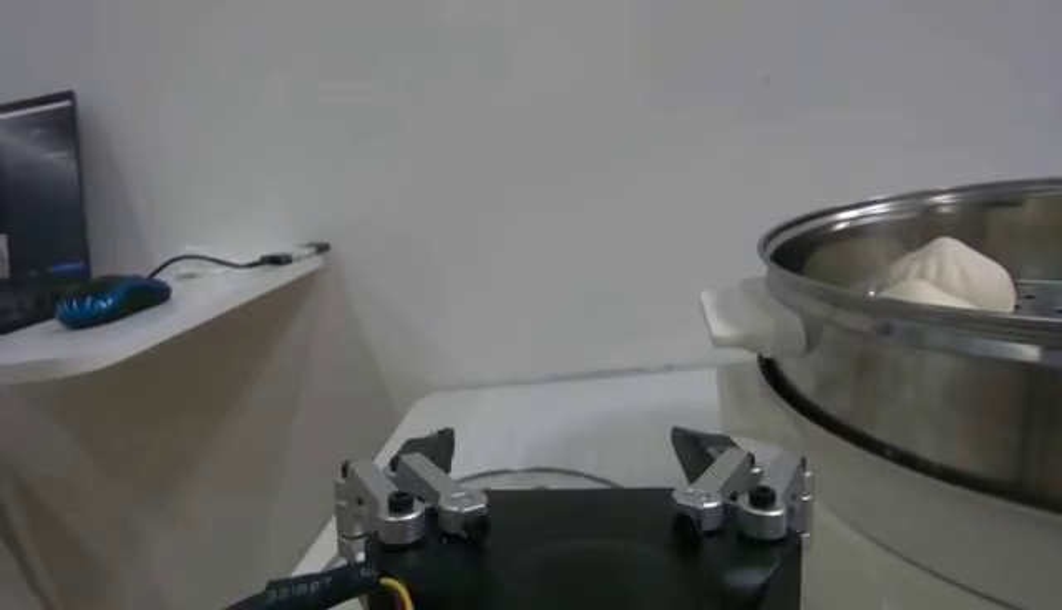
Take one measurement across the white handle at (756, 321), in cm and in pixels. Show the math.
Actual span ≈ 4.2 cm
Edges: (711, 334), (793, 311)
Apparent span = √((793 - 711)² + (334 - 311)²) = 85 px
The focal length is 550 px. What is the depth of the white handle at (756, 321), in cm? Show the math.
Depth = focal length × actual span / apparent span = 550 × 4.2 / 85 = 27.2 cm
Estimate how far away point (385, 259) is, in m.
0.710
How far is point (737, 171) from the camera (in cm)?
60.6
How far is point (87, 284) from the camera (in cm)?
50.2
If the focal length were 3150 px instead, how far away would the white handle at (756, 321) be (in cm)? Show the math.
Depth = focal length × actual span / apparent span = 3150 × 4.2 / 85 = 155.6 cm
